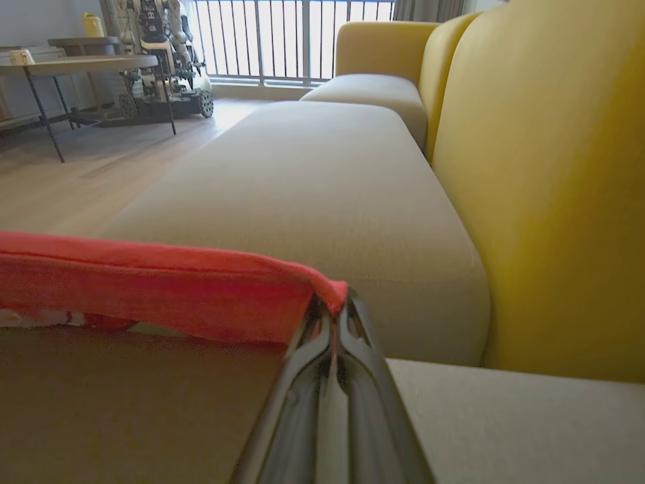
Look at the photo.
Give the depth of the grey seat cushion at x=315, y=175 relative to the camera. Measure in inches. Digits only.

24.0

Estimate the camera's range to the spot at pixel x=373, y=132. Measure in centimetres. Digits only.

89.3

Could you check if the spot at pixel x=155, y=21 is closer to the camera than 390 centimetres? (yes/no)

yes

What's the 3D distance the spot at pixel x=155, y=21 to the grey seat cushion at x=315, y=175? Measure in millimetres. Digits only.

2545

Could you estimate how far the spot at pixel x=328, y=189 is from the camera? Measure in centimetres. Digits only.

55.5

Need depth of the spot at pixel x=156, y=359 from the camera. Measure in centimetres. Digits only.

23.1

